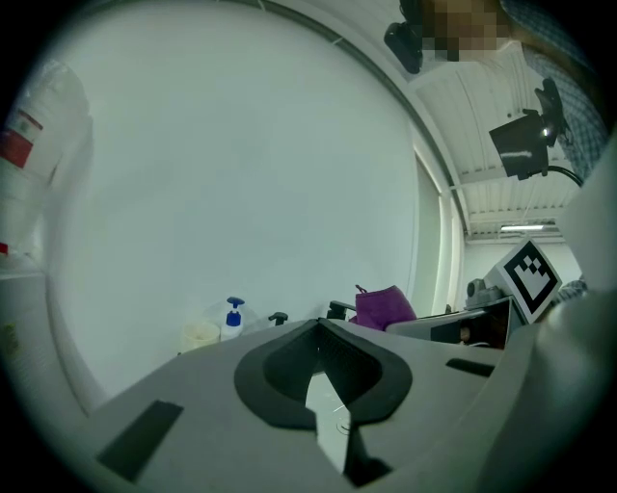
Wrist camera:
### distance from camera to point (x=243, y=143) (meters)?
0.329 m

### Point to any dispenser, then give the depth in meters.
(x=278, y=318), 0.345 m

